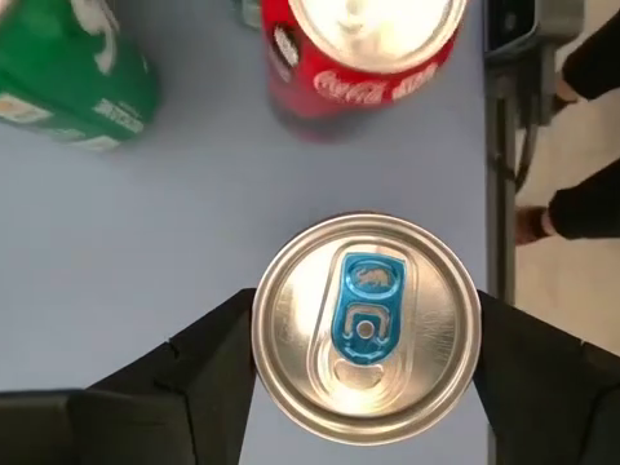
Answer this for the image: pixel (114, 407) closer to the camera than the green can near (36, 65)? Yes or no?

Yes.

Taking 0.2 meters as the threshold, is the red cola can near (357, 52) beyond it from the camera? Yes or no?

No.

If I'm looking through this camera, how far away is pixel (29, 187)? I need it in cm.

Approximately 22.4 centimeters.

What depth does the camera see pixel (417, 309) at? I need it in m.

Around 0.092 meters.

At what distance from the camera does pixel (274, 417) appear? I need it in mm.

253 millimeters.

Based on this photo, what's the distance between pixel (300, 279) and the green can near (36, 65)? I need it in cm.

Estimated: 10.4 centimeters.

